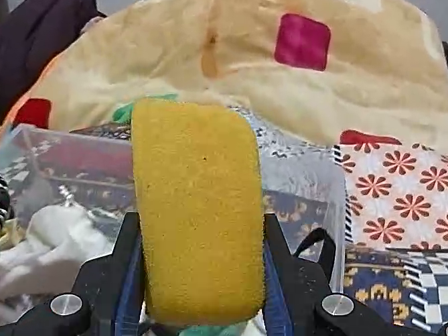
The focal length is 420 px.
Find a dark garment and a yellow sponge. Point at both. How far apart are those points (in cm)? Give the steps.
Dark garment: at (49, 19), depth ~ 84.6 cm
Yellow sponge: at (195, 155), depth ~ 11.0 cm
Offset across the image ~ 39.9 cm
Depth offset = 84.6 - 11.0 = 73.6 cm
Distance = sqrt(offset across the image**2 + depth offset**2) = sqrt(39.9**2 + 73.6**2) = 83.7 cm
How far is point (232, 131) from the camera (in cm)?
11.5
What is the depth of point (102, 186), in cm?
36.8
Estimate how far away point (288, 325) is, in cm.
7.4
